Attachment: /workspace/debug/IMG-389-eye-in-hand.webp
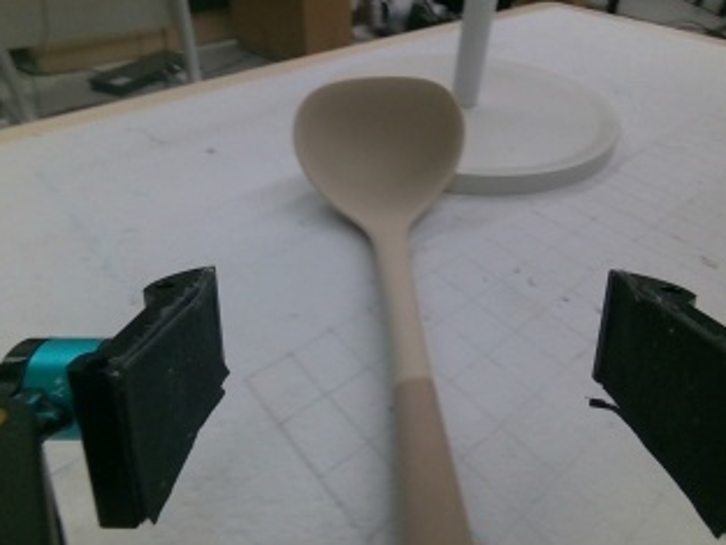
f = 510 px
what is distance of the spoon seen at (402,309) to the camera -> 0.208 m
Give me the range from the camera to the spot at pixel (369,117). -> 0.271 m
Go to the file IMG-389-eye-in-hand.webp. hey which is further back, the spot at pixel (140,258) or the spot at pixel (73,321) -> The spot at pixel (140,258)
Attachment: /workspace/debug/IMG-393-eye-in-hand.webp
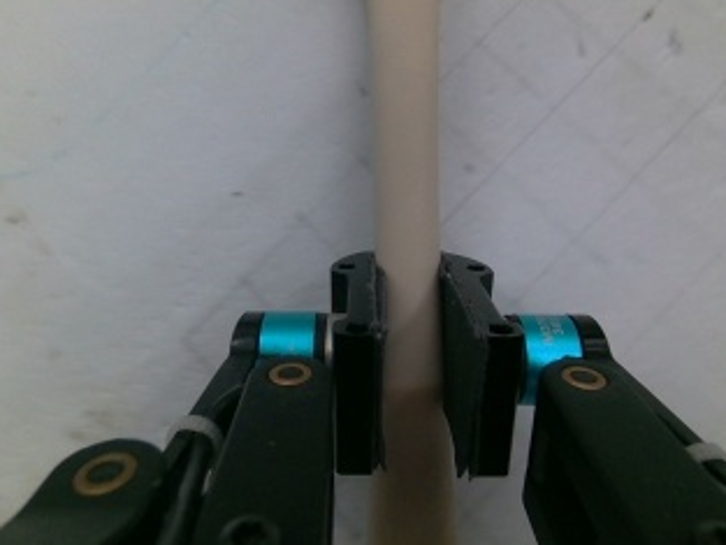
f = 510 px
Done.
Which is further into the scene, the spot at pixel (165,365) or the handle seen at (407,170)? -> The spot at pixel (165,365)
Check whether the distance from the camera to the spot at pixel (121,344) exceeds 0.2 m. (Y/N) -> N
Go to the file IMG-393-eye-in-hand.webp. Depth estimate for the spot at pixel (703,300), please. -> 0.109 m
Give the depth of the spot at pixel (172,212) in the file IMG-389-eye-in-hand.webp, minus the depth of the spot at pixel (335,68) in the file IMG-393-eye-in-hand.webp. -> 0.147 m
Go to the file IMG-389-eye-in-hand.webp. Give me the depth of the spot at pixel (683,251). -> 0.252 m
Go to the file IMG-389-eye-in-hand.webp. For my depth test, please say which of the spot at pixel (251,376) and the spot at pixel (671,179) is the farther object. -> The spot at pixel (671,179)
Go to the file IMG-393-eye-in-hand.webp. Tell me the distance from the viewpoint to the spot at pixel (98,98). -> 0.128 m
